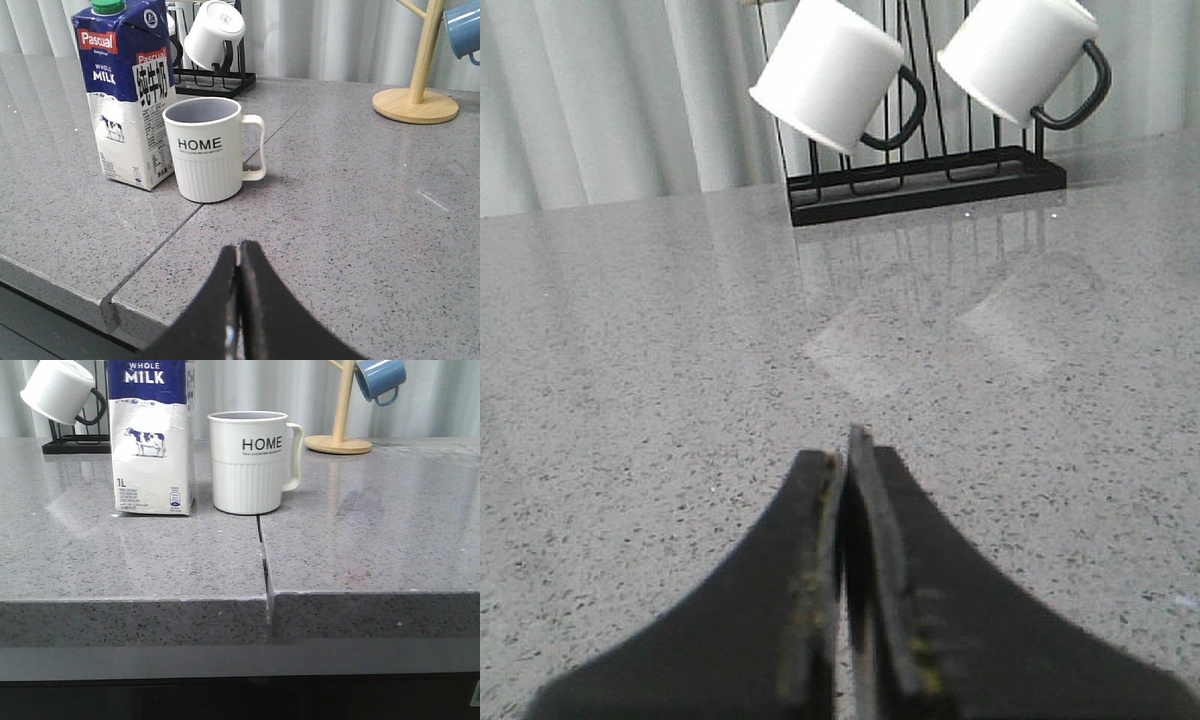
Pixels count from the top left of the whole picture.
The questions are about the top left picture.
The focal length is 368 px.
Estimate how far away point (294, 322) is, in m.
0.07
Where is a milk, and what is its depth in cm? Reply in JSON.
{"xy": [126, 93], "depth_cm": 37.2}
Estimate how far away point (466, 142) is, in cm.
49.4
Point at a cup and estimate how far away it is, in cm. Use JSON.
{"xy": [208, 148], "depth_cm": 36.9}
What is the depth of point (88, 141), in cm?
56.3
